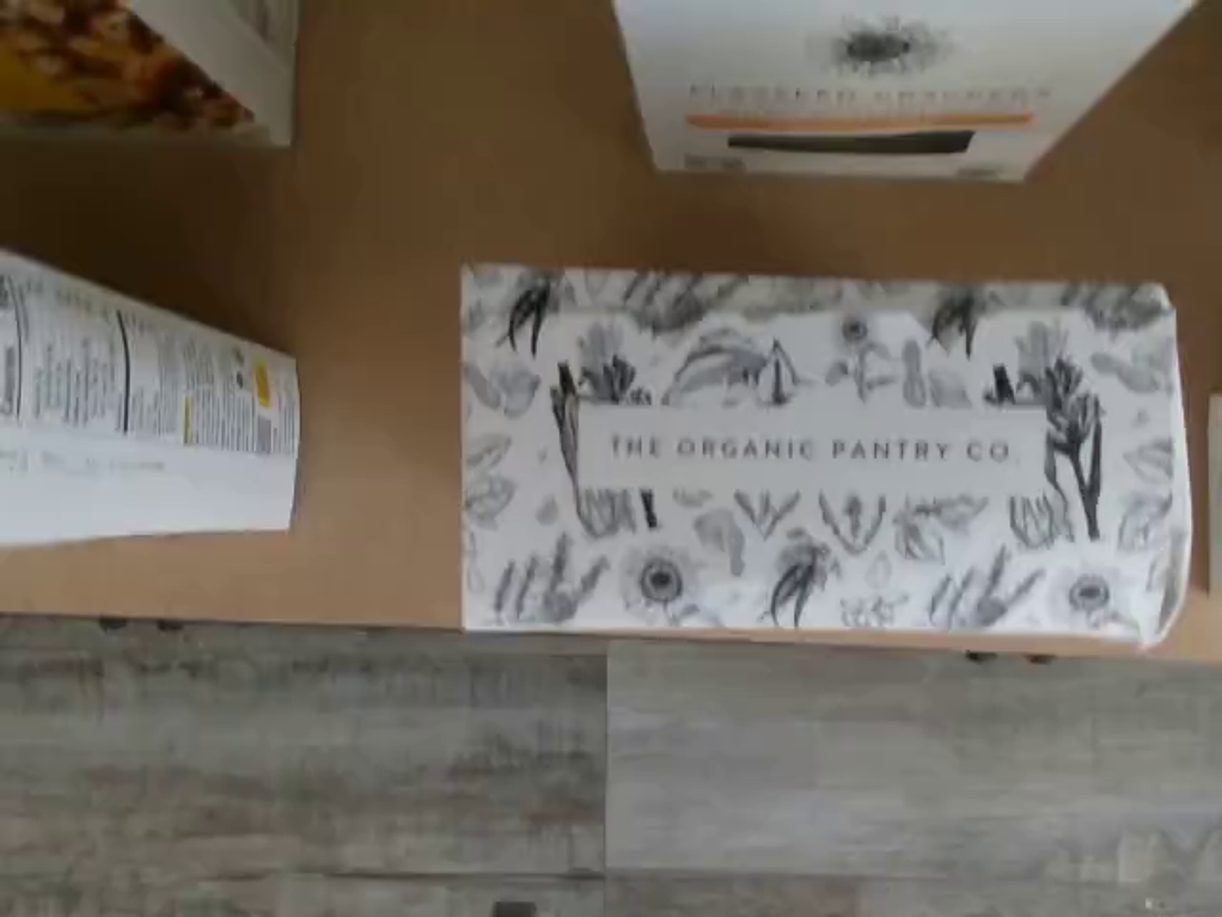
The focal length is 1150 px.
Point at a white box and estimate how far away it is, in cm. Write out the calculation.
Location: (799, 86)
Opposite edges: (636, 89), (1108, 89)
Size in the image = 1108 - 636 = 472 px
Physical size ≈ 11.8 cm
Distance = focal length × physical size / size in the image = 1150 × 11.8 / 472 = 28.8 cm
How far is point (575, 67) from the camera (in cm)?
38.4
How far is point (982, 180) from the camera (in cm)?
37.3
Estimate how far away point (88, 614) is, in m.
0.396
